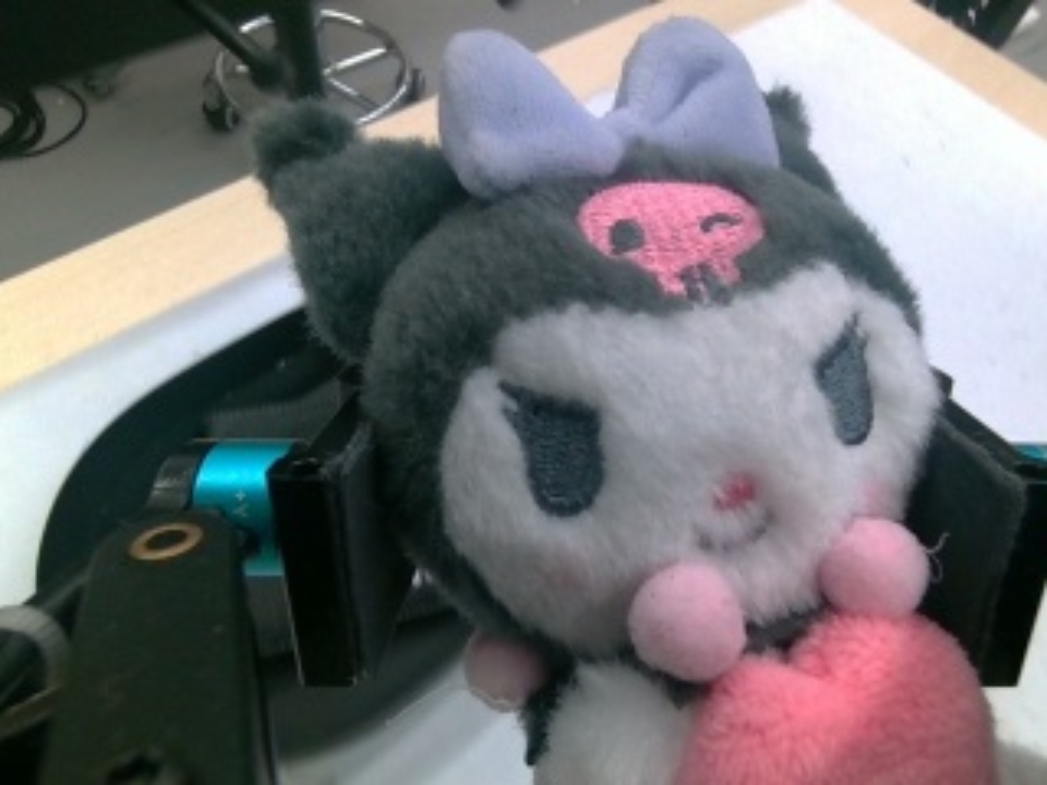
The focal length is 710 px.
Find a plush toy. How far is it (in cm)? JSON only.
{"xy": [610, 289], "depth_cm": 7.1}
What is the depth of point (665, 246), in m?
0.075
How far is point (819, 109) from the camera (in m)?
0.487
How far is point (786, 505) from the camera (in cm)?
7.0
